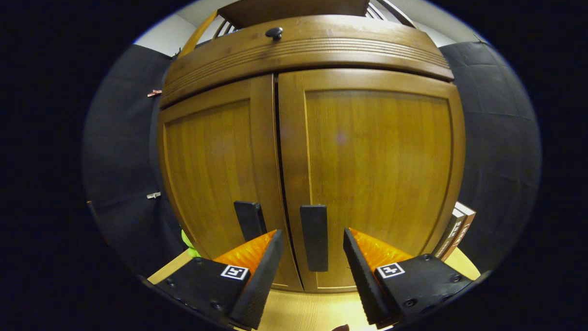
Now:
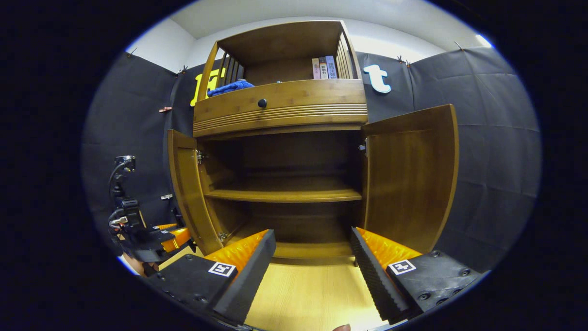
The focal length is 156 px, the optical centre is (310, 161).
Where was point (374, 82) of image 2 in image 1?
hidden
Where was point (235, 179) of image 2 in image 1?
hidden
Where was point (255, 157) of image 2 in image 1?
hidden
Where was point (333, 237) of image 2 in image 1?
hidden
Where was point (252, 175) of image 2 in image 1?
hidden
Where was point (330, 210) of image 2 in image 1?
hidden
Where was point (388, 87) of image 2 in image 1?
hidden
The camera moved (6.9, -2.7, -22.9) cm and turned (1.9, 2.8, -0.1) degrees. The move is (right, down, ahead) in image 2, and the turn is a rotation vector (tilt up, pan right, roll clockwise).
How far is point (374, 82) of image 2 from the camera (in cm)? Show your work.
In image 1: hidden, so can't triangulate
Depth by eye ≈ 89.5 cm
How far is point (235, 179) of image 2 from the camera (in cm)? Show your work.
In image 1: hidden, so can't triangulate
Depth by eye ≈ 70.2 cm
